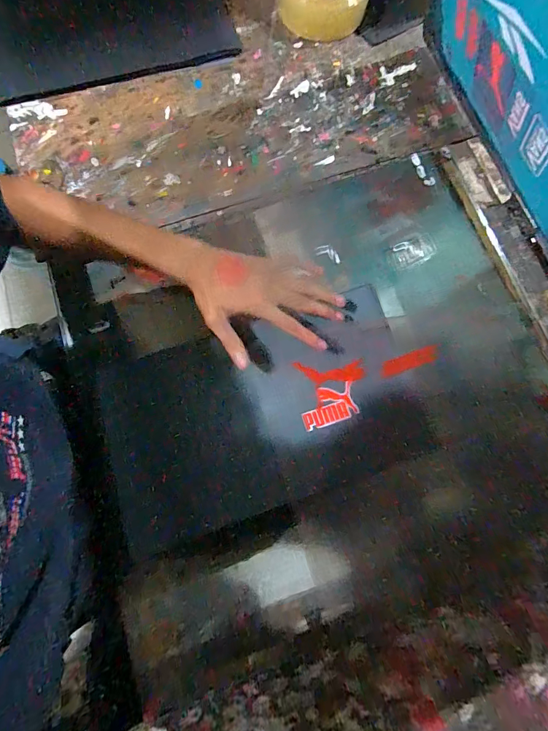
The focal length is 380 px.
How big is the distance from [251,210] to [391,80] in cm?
29.5

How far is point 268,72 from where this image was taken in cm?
49.5

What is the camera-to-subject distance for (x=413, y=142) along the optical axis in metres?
0.50

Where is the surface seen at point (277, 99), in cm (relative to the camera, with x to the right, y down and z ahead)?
(0.6, -38.2, 49.1)

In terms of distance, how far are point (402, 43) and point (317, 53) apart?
0.429 ft

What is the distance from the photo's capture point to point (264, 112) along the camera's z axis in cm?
48.9

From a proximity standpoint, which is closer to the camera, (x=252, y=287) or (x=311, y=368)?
(x=252, y=287)

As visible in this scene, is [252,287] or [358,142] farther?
[358,142]

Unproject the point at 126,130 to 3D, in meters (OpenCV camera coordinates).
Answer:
(-0.205, -0.324, 0.471)

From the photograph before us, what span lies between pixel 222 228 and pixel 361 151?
22.5cm

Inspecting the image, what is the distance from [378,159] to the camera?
0.50 m

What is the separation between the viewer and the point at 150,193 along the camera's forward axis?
472 millimetres

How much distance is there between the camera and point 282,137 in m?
0.49

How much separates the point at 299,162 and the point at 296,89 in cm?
11.9

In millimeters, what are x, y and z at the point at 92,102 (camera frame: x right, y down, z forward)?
(-254, -367, 468)

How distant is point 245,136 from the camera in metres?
0.48

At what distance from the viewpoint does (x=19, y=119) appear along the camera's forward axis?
0.46m

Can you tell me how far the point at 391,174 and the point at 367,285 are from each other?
166mm

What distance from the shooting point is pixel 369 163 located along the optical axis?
0.50m

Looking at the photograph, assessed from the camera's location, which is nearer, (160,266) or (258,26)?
(160,266)

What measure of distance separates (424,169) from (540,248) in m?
0.18
